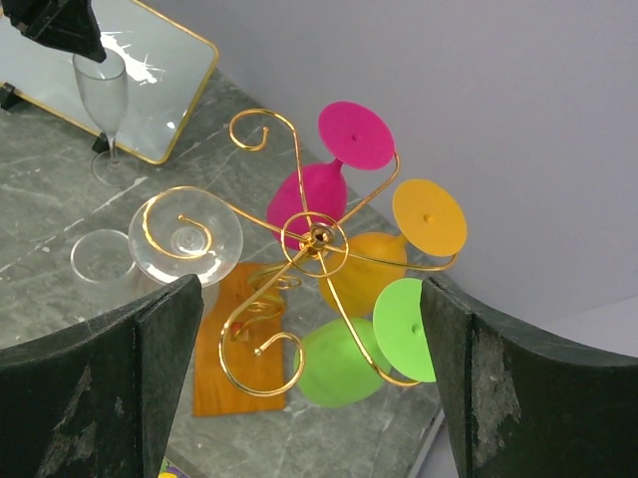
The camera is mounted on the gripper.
> Check if the spot at [411, 177] is closer to camera than the spot at [521, 448]. Write 1 for yes and 0 for no.
0
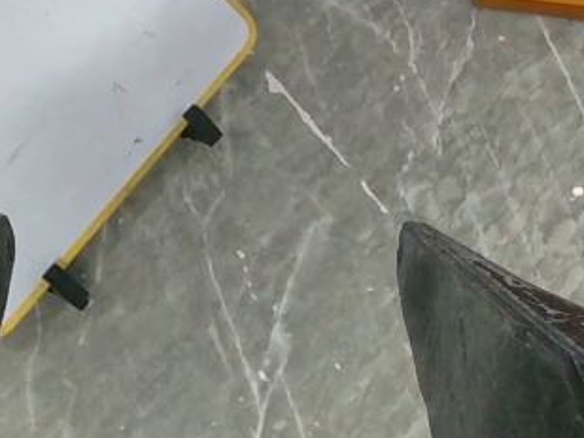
> Check if the spot at [307, 84] is closer to camera than the spot at [0, 246]. Write 1 for yes and 0 for no.
0
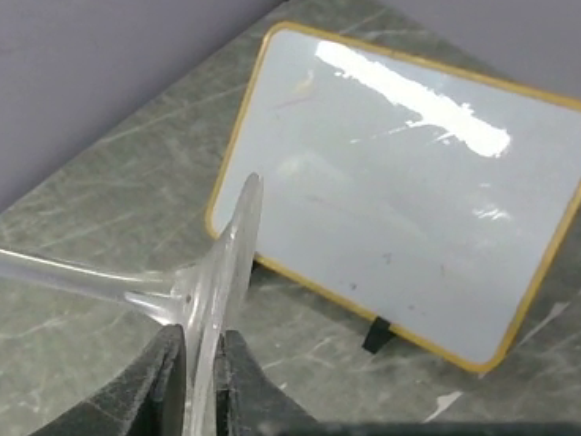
> Check if the spot at [450, 21] is closer to camera than the spot at [44, 354]. Write 1 for yes and 0 for no.
0
